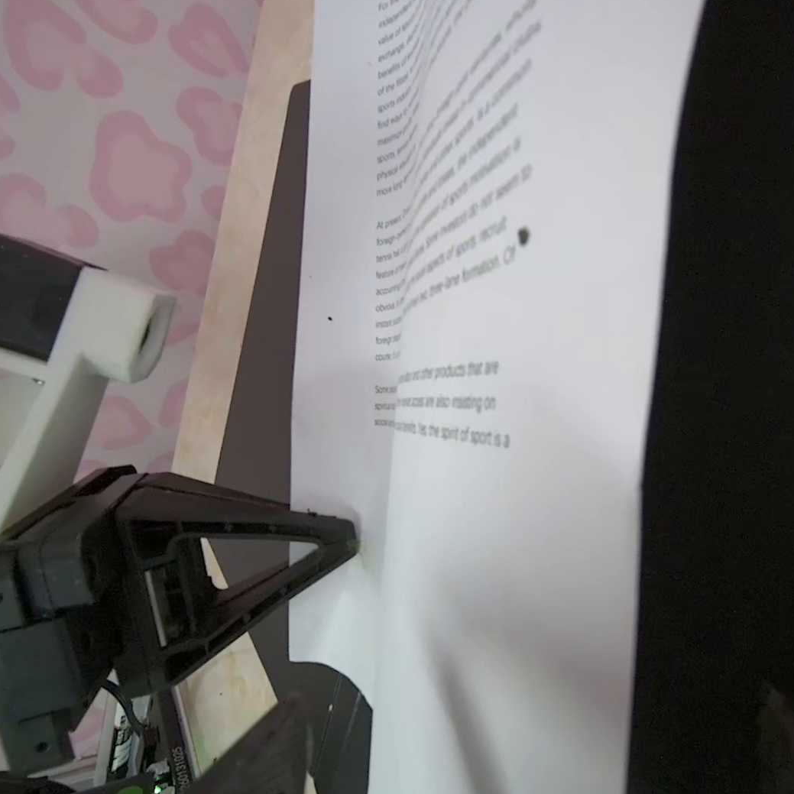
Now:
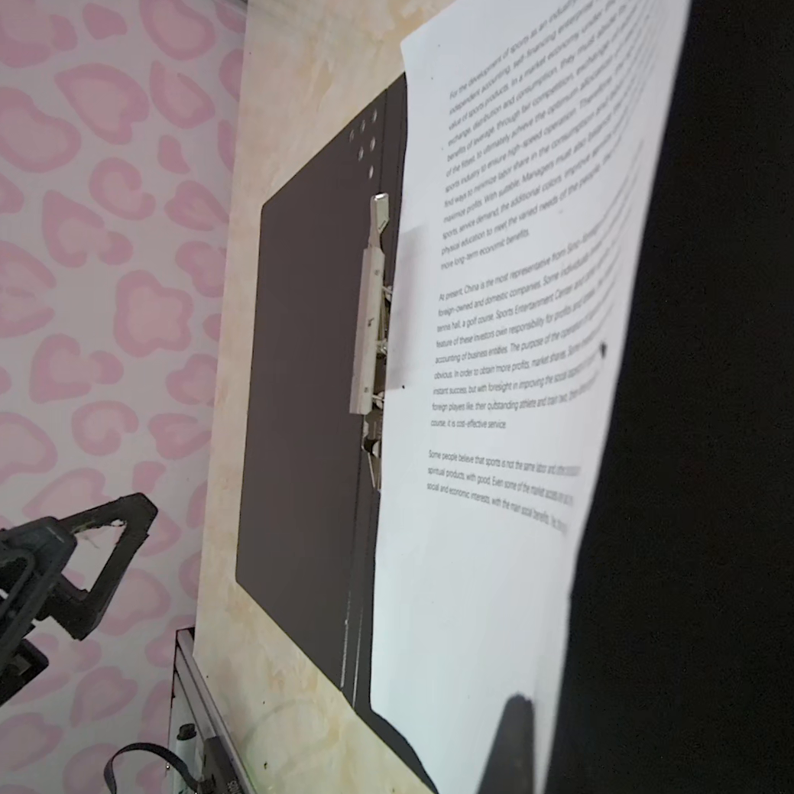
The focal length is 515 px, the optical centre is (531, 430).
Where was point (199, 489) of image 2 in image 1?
[178, 386]
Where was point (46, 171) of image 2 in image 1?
out of view
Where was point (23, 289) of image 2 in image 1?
out of view
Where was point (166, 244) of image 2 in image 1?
[165, 85]
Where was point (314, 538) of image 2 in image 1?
hidden
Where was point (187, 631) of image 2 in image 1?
hidden
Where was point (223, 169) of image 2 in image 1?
out of view
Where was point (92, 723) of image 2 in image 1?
hidden
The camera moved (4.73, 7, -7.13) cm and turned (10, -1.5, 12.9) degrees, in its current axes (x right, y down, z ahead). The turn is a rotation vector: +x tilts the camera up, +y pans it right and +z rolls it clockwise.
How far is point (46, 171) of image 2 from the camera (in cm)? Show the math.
Same point in image 1: out of view, so can't triangulate
Depth by eye ≈ 52.3 cm
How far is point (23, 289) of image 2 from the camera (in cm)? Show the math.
Same point in image 1: out of view, so can't triangulate
Depth by eye ≈ 52.0 cm
